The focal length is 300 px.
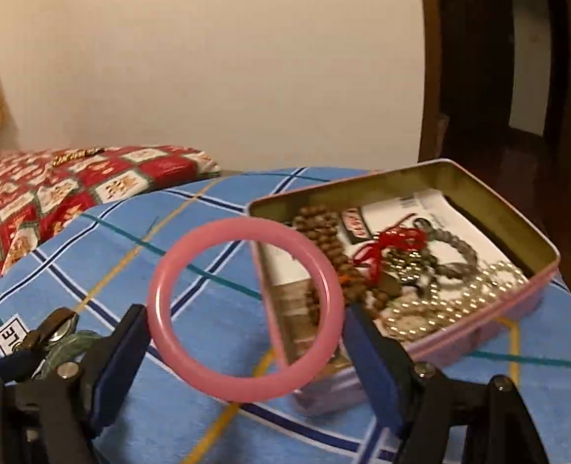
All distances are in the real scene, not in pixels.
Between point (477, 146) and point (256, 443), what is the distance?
2684mm

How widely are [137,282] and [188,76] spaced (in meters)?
1.337

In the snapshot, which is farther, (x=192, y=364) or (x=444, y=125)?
(x=444, y=125)

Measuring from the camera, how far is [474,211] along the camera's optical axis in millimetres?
235

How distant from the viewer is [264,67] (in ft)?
3.742

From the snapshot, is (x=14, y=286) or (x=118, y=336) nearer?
(x=118, y=336)

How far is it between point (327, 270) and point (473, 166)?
2173mm

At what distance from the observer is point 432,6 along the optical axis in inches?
30.22

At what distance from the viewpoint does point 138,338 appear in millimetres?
91

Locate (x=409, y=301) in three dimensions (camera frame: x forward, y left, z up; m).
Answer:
(0.191, -0.085, -0.046)

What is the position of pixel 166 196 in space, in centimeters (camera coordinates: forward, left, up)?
(31.1, 12.9, 3.9)

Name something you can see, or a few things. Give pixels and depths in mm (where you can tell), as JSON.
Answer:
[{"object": "gold chain", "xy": [75, 155]}, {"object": "pink tin", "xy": [514, 302]}, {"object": "red patterned quilt", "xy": [6, 228], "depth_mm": 297}, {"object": "pink bangle", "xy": [246, 318]}]

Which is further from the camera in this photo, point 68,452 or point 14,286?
point 14,286

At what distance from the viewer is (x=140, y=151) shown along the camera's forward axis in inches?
21.03

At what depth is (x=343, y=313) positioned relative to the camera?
0.373 feet

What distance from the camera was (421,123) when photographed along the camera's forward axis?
3.538 feet

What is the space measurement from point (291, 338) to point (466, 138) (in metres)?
2.775

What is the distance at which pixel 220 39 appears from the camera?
1099mm
